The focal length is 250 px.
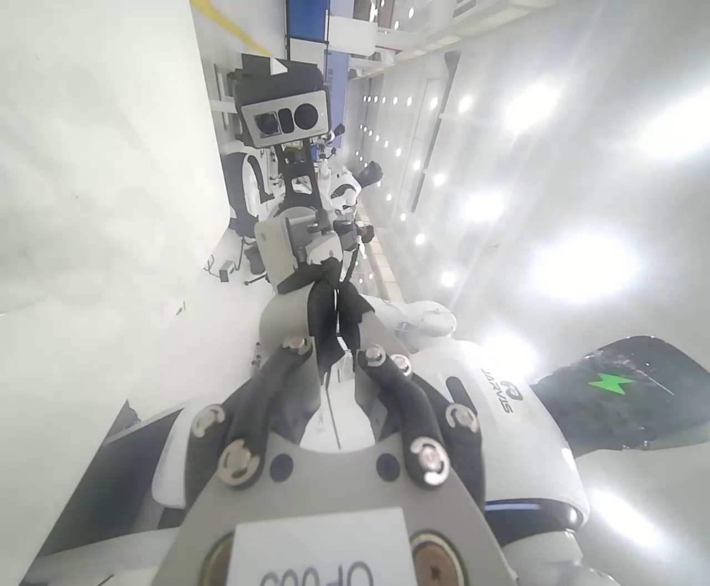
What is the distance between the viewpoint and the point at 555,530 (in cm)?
31.9

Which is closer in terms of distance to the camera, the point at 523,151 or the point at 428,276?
the point at 523,151

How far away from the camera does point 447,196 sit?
17.956 feet

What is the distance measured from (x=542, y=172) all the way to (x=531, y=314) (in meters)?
2.245

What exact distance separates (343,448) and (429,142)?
22.509 ft

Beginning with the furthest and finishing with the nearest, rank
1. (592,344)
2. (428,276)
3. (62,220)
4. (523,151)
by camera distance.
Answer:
(428,276)
(523,151)
(592,344)
(62,220)

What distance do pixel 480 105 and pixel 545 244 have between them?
2.979m

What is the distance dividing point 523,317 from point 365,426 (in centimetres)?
492.6

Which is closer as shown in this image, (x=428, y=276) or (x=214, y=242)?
(x=214, y=242)

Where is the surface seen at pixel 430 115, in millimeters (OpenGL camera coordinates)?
(2044, 4058, -5707)

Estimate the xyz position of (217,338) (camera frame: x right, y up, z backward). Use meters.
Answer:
(-1.202, -0.457, -2.398)

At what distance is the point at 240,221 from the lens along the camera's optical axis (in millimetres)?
2415

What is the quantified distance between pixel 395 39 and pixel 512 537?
7719 mm

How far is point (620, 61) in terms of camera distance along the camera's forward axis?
3097mm

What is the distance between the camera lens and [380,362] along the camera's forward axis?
0.092 metres

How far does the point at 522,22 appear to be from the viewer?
3989 mm

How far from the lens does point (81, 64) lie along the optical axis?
256 mm

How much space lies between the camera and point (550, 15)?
3671 millimetres

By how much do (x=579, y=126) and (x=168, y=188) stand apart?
16.998 feet

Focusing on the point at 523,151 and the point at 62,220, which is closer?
the point at 62,220

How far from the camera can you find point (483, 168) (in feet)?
15.430

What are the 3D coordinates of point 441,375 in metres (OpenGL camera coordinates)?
(0.171, -0.145, -0.424)

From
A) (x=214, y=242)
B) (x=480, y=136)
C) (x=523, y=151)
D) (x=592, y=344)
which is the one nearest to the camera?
(x=214, y=242)
